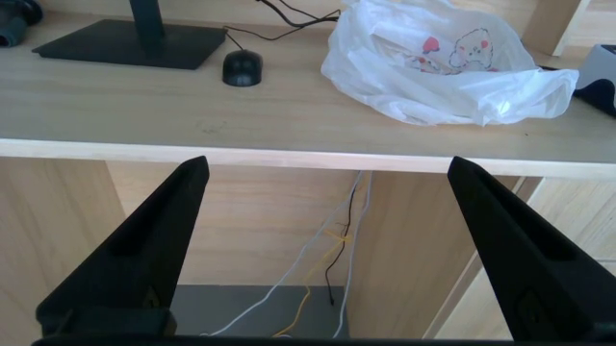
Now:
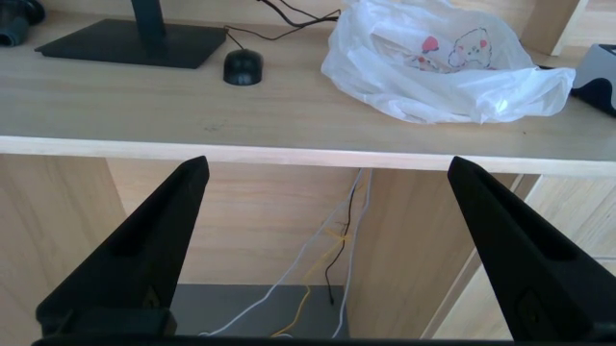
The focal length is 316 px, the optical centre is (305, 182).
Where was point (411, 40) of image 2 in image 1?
[412, 41]
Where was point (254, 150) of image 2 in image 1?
[253, 153]
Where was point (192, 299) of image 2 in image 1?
[193, 300]
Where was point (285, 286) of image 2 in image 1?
[285, 287]
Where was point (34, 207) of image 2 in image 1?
[32, 208]
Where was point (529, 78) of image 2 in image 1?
[532, 79]
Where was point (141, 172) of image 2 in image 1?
[141, 173]
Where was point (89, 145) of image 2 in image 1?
[87, 148]
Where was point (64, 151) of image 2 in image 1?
[61, 154]
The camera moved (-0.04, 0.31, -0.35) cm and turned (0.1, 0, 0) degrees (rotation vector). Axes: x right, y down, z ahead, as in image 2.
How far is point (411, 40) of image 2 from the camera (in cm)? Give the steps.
Same point in image 1: (412, 41)
Lens distortion: small
Without the rotation = (412, 41) rotated by (-0.1, 0, 0) degrees = (412, 42)
Shift in y = 42 - 40 = 2 px, too small to triangulate
Depth ≈ 55.3 cm
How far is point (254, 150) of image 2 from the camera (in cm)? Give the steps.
Same point in image 1: (253, 153)
Lens distortion: small
Without the rotation = (253, 153) rotated by (-0.1, 0, 0) degrees = (253, 154)
Shift in y = 154 - 150 = 4 px, too small to triangulate
Depth ≈ 29.8 cm
